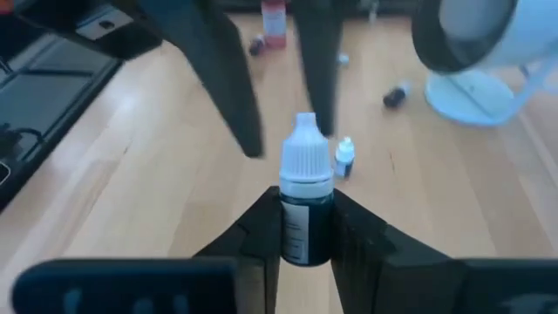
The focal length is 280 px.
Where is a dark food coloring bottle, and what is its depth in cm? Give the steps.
Pixel: (307, 173)
Endpoints: (306, 112), (306, 265)
Size in pixels = 265 - 112 = 153 px
True size ≈ 5.1 cm
Depth = focal length · true size / size in pixels = 280 · 5.1 / 153 = 9.3 cm
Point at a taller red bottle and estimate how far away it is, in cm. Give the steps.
Pixel: (274, 33)
Endpoints: (263, 24), (286, 23)
Size in pixels = √((286 - 263)² + (24 - 23)²) = 23 px
True size ≈ 3.5 cm
Depth = focal length · true size / size in pixels = 280 · 3.5 / 23 = 42.6 cm
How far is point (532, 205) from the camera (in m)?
0.267
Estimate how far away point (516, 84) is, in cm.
37.7
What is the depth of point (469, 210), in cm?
26.6
